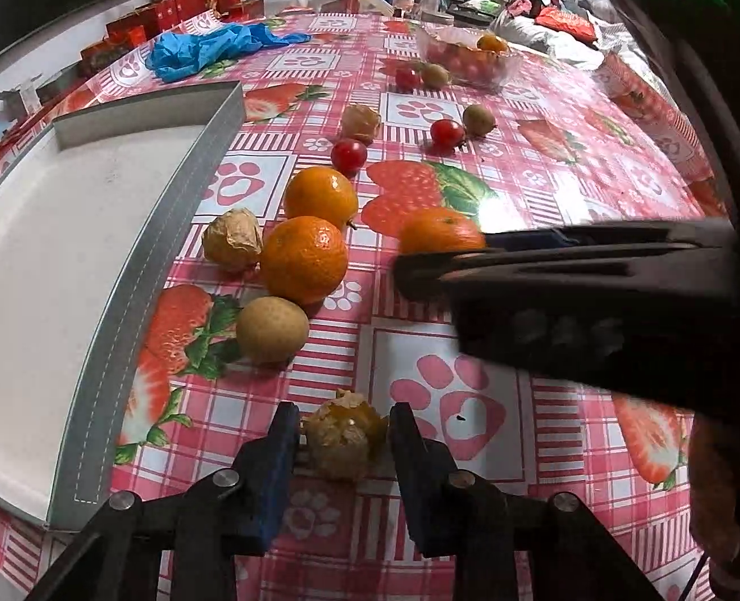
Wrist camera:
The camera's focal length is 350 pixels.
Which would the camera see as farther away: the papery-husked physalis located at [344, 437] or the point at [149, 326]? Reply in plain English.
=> The more distant is the point at [149, 326].
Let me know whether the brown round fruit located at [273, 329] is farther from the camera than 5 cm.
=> Yes.
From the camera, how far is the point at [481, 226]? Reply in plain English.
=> I'd estimate 19.0 cm.
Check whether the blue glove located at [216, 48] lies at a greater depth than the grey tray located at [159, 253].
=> Yes.
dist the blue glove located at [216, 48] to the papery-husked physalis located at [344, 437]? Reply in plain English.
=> That's roughly 44.5 cm.
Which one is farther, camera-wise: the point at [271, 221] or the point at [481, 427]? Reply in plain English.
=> The point at [271, 221] is the farther one.
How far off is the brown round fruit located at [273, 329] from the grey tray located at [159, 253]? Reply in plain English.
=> ~7.2 cm
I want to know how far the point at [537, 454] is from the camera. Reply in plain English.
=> Close to 12.2 cm.
